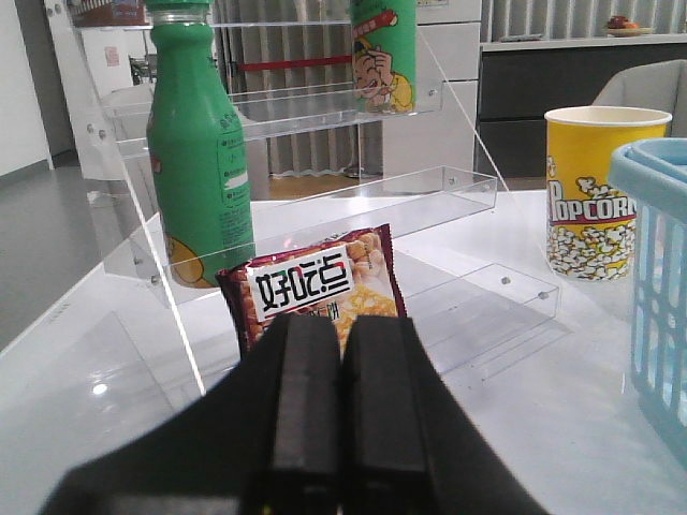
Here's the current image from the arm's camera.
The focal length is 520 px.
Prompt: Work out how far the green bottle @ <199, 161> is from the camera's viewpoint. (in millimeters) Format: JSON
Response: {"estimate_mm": 353}

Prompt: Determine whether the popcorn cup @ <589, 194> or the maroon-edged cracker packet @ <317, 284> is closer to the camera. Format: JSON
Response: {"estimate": "maroon-edged cracker packet"}

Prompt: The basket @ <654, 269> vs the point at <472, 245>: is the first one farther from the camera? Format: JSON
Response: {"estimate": false}

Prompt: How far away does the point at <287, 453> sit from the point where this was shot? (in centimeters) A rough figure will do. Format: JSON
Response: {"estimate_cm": 7}

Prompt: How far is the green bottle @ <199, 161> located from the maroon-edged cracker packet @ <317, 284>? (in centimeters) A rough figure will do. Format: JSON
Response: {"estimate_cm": 12}

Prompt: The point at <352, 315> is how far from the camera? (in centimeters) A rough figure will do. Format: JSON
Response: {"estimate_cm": 39}

